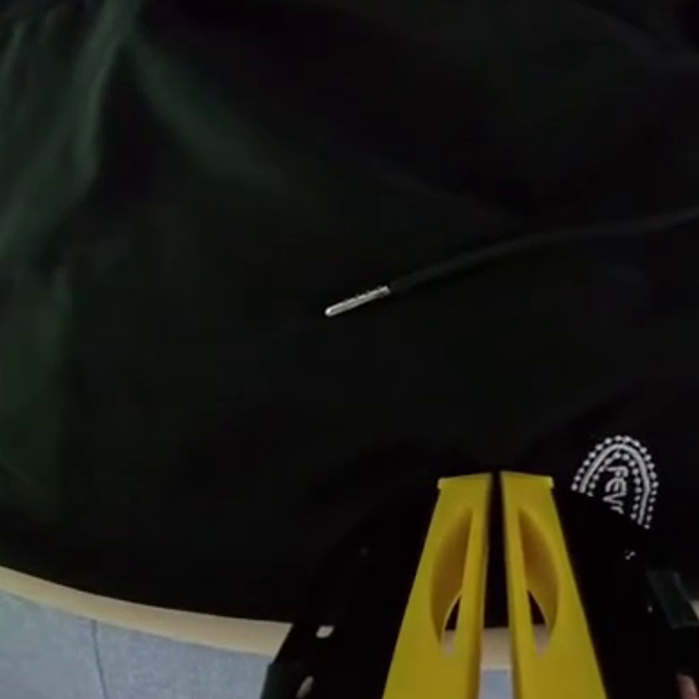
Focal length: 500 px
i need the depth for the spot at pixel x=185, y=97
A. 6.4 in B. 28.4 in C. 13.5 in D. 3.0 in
A. 6.4 in
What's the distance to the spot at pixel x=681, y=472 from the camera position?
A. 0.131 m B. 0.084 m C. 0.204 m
A. 0.131 m
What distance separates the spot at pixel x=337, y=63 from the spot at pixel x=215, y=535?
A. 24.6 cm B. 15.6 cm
B. 15.6 cm
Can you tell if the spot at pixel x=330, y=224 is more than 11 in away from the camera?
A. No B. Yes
A. No
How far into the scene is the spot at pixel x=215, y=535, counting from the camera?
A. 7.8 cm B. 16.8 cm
B. 16.8 cm
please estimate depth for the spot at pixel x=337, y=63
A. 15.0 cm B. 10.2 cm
A. 15.0 cm
